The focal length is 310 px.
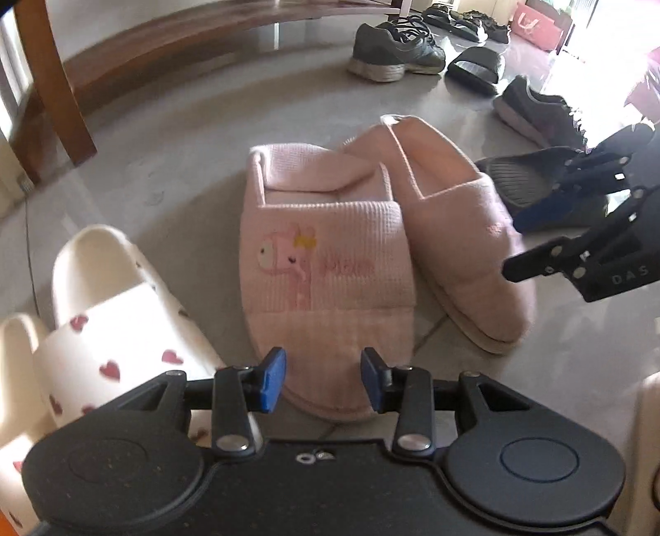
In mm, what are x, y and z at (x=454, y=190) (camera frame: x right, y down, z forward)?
(87, -54, 196)

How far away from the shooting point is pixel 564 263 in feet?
0.421

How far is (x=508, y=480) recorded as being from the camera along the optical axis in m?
0.042

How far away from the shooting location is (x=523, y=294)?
0.619 ft

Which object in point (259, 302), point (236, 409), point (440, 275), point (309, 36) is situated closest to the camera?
point (236, 409)

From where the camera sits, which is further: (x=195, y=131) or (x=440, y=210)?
(x=195, y=131)

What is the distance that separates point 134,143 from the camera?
11.96 inches

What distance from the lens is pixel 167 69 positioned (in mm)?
431

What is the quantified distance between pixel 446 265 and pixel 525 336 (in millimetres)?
99

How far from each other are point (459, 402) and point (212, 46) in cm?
72.7

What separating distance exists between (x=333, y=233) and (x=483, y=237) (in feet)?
0.339

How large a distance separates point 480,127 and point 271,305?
40.9 cm

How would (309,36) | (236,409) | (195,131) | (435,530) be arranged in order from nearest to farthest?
(435,530) < (236,409) < (195,131) < (309,36)

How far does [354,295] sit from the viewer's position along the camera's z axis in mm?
170

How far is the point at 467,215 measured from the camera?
0.194 meters

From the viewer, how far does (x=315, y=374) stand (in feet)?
0.528

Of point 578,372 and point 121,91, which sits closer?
point 578,372

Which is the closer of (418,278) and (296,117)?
(418,278)

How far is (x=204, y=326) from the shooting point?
197 mm

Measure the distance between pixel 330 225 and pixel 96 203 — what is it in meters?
0.263

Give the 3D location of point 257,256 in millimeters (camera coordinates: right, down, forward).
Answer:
(-44, -7, 181)

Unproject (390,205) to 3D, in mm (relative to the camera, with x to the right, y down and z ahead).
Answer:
(37, -38, 183)

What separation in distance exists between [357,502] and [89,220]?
0.331m
